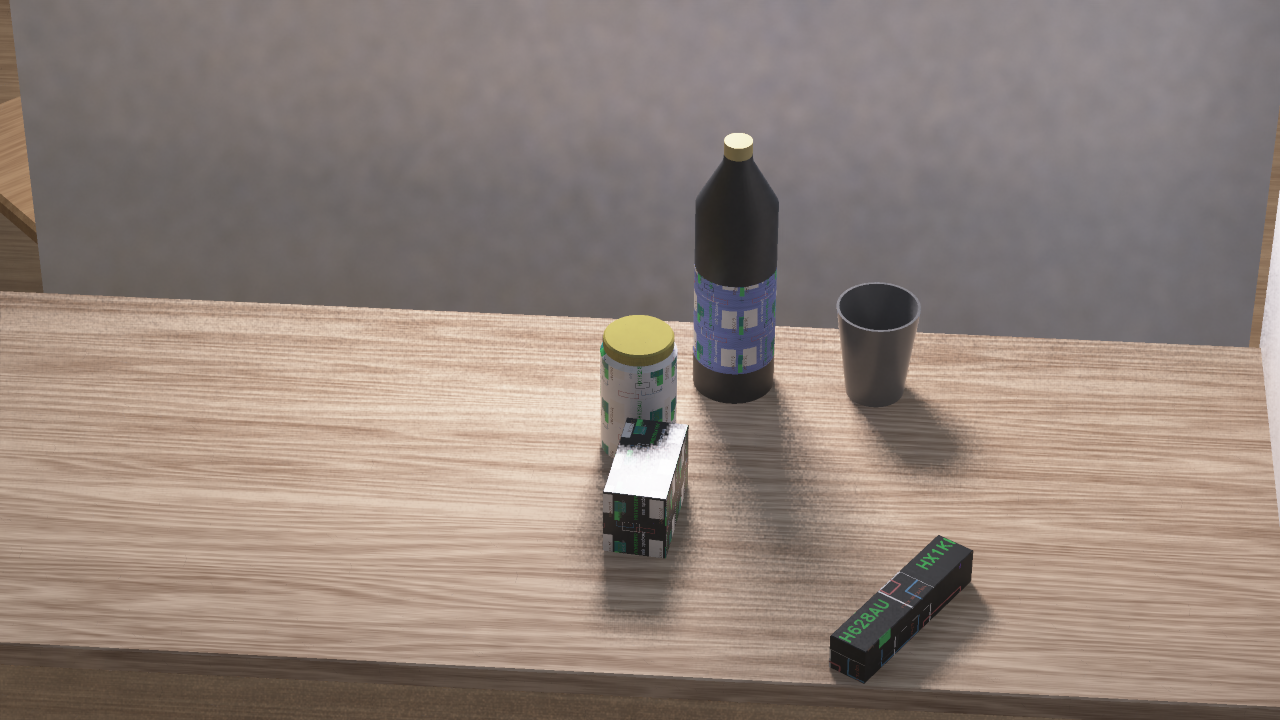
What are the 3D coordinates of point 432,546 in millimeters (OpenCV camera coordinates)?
(-213, 192, 3754)

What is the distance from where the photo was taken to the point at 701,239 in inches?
151.34

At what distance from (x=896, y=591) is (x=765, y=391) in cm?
39.7

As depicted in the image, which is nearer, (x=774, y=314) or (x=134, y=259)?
(x=774, y=314)

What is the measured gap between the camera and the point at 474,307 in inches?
172.51

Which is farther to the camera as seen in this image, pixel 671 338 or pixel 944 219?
pixel 944 219

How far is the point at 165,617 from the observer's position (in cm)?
366.4

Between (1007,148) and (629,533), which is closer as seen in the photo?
(629,533)

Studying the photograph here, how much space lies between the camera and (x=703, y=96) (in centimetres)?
417.9

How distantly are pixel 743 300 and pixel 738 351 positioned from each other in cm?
6.7

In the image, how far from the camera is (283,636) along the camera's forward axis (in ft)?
11.948

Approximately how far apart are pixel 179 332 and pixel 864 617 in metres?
0.903

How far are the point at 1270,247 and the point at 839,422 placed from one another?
1.622 m

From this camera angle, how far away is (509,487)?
3.832m

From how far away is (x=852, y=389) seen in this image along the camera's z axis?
3.942 metres

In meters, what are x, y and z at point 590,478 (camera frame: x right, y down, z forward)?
(-0.052, 0.125, 3.844)

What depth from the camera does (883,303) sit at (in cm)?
394.7
